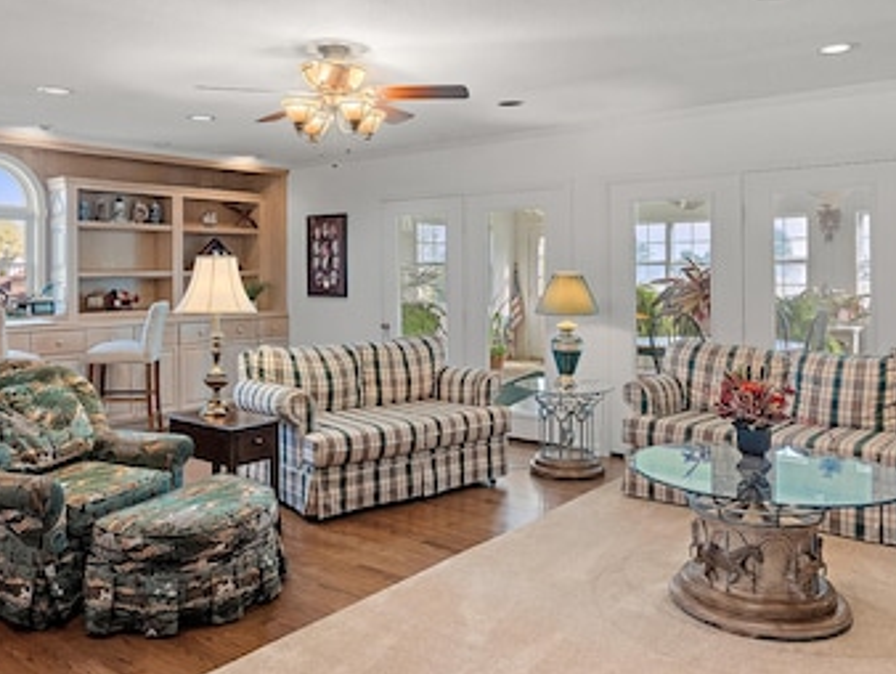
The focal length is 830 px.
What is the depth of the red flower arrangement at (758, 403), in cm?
330.3
